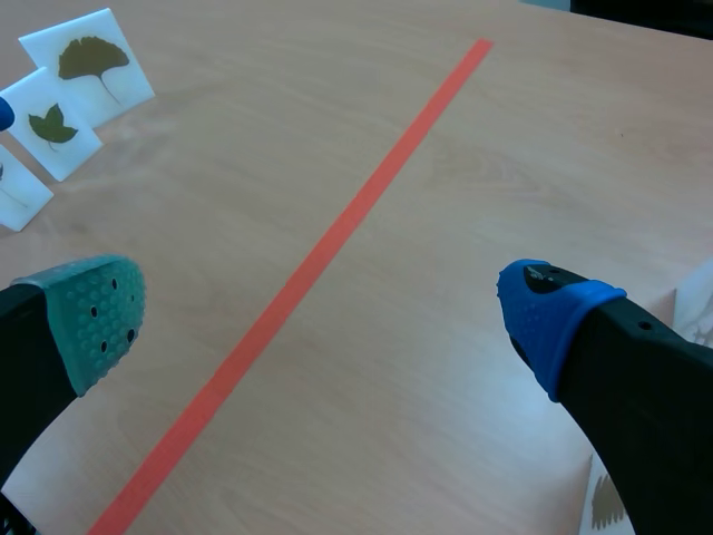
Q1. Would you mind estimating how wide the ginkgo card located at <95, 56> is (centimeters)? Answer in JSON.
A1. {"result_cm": 7.9}

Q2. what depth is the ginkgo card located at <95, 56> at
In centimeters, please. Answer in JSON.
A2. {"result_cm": 44.7}

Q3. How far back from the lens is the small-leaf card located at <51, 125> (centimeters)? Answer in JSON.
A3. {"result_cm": 42.9}

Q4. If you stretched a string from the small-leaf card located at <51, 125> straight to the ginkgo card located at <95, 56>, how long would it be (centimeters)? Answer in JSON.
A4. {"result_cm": 8.6}

